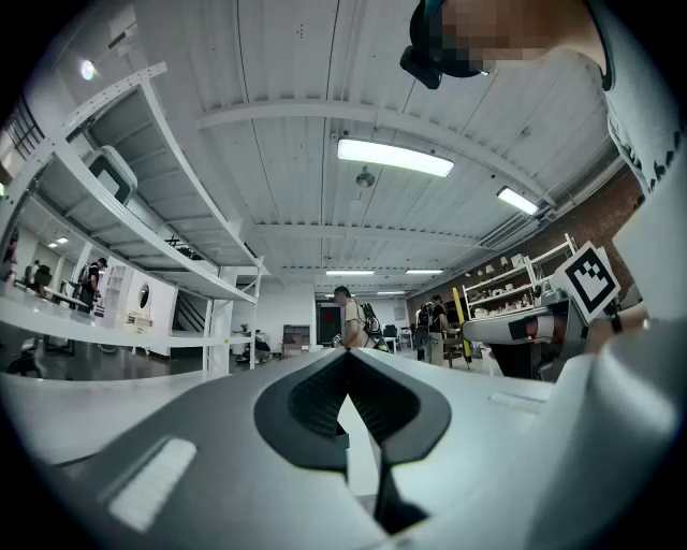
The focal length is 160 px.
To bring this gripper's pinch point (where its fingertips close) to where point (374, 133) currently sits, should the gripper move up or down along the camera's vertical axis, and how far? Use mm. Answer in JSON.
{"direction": "up", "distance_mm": 1459}

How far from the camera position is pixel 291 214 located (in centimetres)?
243.4

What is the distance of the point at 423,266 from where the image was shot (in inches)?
187.90

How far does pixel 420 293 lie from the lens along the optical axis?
5.514m

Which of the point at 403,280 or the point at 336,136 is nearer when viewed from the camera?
the point at 336,136

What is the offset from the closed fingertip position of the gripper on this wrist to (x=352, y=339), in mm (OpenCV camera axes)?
(56, 657, 1484)

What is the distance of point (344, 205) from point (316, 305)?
3979mm

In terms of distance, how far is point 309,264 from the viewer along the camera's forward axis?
425.7 cm

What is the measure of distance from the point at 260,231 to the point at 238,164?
124.4 centimetres

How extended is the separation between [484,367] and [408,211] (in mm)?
3415

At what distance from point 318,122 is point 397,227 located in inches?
85.55

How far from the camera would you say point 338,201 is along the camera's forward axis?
226.6 cm

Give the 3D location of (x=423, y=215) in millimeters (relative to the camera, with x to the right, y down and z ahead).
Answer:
(1352, -984, 2606)

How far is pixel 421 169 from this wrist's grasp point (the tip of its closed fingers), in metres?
1.788

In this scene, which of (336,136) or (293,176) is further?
(293,176)

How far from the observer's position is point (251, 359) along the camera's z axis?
1.438 m

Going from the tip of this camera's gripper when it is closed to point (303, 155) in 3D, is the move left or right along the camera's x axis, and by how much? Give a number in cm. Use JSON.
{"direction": "left", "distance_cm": 48.6}

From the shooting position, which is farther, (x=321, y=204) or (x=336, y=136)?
(x=321, y=204)

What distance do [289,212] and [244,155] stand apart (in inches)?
42.59

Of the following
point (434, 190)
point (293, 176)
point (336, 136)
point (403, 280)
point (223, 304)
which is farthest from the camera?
point (403, 280)

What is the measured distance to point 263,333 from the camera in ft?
14.633

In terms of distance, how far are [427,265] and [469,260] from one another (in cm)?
131.0

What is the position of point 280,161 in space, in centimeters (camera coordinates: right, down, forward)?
(-75.2, -125.9, 157.6)

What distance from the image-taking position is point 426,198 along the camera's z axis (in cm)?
222.4

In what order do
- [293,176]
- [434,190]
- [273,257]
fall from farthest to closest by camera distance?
[273,257] > [434,190] > [293,176]

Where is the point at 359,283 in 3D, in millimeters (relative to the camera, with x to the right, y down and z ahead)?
(406, 375, 5136)

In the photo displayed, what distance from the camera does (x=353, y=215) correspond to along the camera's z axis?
8.338 feet
